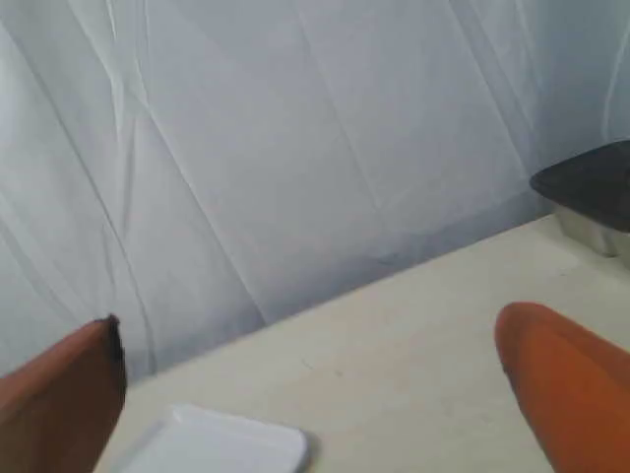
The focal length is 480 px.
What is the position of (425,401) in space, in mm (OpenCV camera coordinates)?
(101, 167, 442)

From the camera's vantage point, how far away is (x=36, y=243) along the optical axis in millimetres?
740

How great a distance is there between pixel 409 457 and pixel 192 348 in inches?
19.42

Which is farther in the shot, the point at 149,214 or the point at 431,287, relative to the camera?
the point at 149,214

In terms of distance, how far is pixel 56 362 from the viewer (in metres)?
0.08

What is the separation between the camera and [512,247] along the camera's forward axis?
624 mm

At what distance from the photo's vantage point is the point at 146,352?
80.4 cm

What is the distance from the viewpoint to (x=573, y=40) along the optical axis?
63.9 centimetres

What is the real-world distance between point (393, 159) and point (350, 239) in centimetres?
13.7

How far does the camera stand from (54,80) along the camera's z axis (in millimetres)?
656

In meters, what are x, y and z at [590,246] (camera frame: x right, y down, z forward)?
(0.310, 0.034, 0.549)

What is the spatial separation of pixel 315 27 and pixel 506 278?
1.288ft

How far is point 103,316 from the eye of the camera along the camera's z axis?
2.569ft

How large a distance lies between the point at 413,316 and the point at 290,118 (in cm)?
31.1

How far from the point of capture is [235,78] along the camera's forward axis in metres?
0.66

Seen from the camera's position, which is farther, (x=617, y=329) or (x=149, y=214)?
(x=149, y=214)

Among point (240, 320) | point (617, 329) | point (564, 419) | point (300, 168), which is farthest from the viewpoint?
point (240, 320)

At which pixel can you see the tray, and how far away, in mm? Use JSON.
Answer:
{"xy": [225, 443], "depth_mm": 513}
